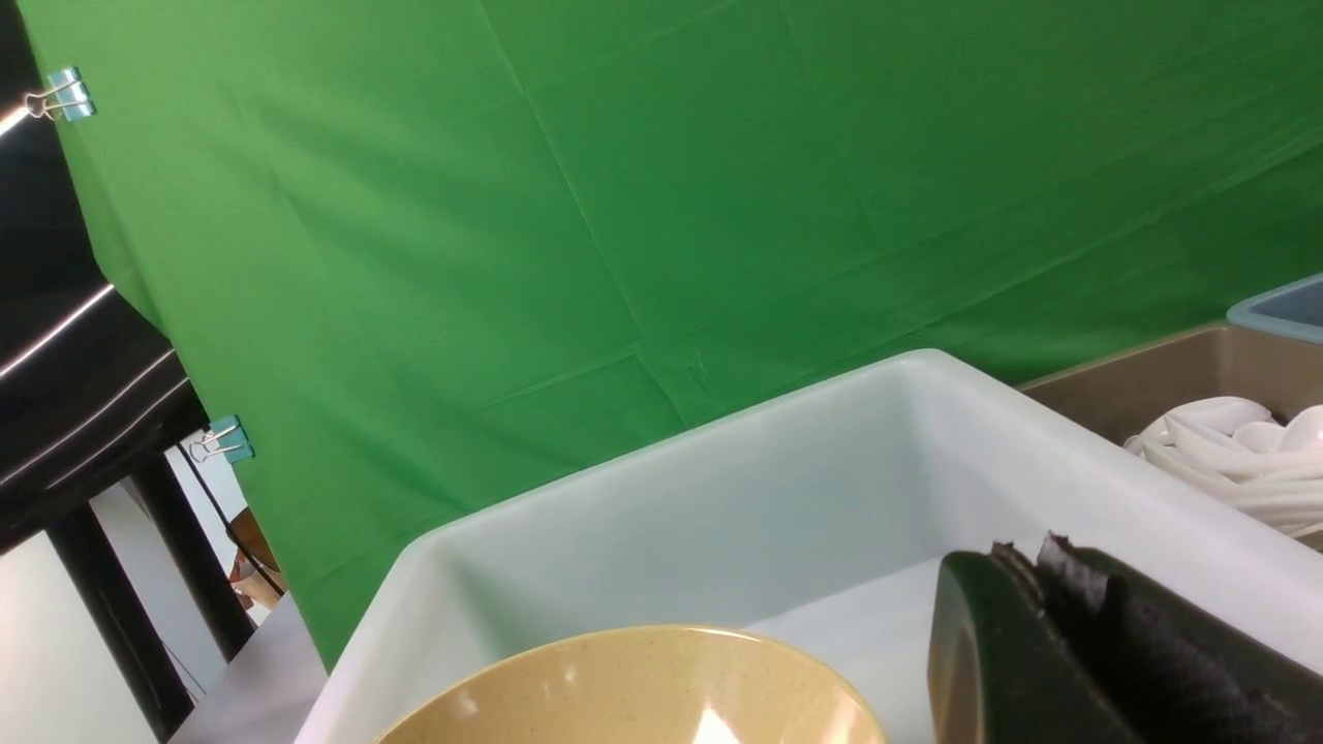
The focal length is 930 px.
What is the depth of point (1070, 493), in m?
0.456
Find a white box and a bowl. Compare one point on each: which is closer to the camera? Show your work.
White box: pixel (773, 525), depth ~ 66.8 cm
Bowl: pixel (649, 683), depth ~ 45.1 cm
Depths: 45.1 < 66.8
Answer: bowl
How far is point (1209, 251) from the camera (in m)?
0.712
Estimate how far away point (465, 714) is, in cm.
43.7
